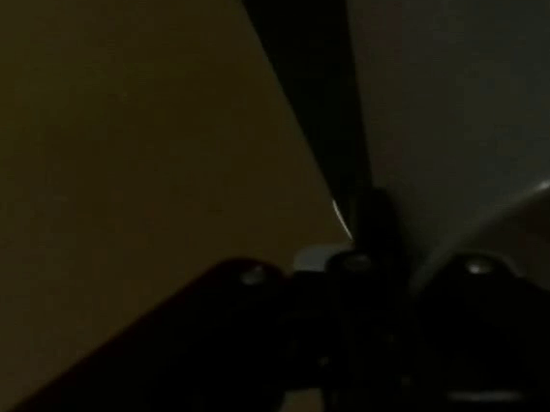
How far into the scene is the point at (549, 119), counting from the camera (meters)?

0.130 m from the camera.

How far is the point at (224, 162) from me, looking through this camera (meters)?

Around 0.531 m.

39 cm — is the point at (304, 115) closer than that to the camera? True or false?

false

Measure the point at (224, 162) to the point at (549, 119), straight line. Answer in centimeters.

Around 41.1 cm.

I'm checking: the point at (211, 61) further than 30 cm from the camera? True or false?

true

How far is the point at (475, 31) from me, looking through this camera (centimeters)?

About 16.0 cm from the camera.

